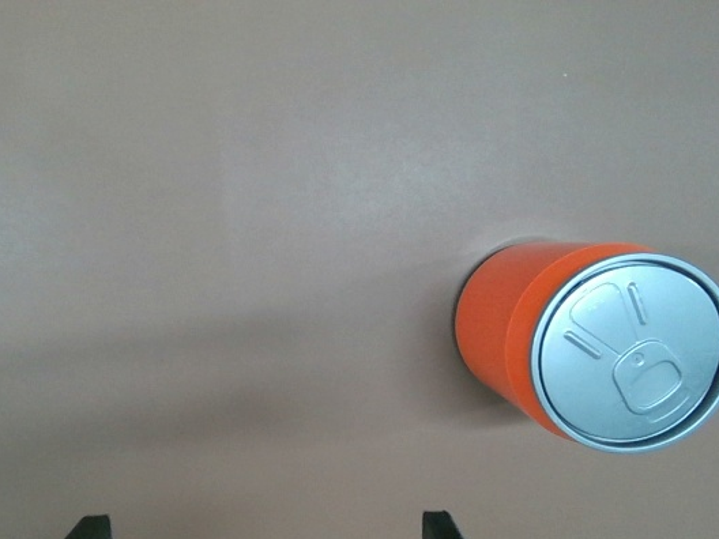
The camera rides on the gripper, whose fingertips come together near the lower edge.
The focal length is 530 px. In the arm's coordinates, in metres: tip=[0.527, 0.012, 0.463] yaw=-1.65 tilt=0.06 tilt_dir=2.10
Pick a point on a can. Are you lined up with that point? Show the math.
Can: pixel (603, 339)
Spot straight below the gripper: (308, 320)
Offset right in the image ~ 0.245 m
Offset up in the image ~ 0.008 m, ignoring height (the point only appears below the landing spot because of the viewpoint)
Image right, in the arm's axes = (cos(yaw), sin(yaw)) = (cos(-1.65), sin(-1.65)) = (-0.079, -0.997)
Image up, in the arm's axes = (-sin(yaw), cos(yaw)) = (0.997, -0.079)
Move = offset right * image right + offset up * image up = 0.245 * (-0.079, -0.997) + 0.008 * (0.997, -0.079) = (-0.011, -0.245) m
Target = tip + move = (0.527, 0.012) + (-0.011, -0.245) = (0.516, -0.233) m
Length of the move = sqrt((-0.011)**2 + (-0.245)**2) = 0.245 m
Lined up (within 0.02 m)? 0.245 >= 0.02, so no
